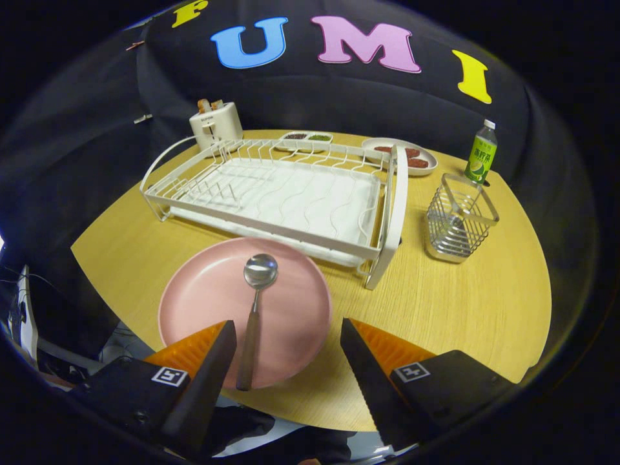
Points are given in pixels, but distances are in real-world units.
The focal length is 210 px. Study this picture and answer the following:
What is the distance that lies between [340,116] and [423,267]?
0.654m

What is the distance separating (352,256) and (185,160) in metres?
0.627

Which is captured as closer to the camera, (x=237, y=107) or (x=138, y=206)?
(x=138, y=206)

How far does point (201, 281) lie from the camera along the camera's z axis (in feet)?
0.782

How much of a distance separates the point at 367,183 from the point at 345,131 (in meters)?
0.430

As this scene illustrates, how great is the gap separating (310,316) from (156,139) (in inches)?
44.33

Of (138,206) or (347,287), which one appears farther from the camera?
(138,206)

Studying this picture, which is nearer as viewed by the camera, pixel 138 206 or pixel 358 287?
pixel 358 287

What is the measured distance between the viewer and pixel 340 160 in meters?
0.475

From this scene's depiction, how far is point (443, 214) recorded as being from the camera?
0.245m

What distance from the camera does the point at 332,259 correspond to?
0.251 metres

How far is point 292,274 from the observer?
242 millimetres

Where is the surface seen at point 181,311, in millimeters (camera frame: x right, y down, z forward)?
(-153, 110, 205)

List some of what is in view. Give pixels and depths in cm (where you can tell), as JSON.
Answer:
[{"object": "white dish rack", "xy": [284, 194], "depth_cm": 37.6}, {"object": "wire basket", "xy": [458, 219]}, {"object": "toaster", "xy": [216, 124], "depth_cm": 45.8}, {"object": "round wooden table", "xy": [452, 303], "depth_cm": 20.8}, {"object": "spoon", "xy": [256, 303], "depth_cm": 21.6}, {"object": "drink bottle", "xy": [481, 154]}]

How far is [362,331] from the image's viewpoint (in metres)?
0.119

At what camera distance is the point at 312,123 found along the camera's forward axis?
694mm

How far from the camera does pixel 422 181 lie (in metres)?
0.410

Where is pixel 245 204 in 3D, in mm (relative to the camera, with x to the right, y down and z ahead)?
(-114, -59, 364)
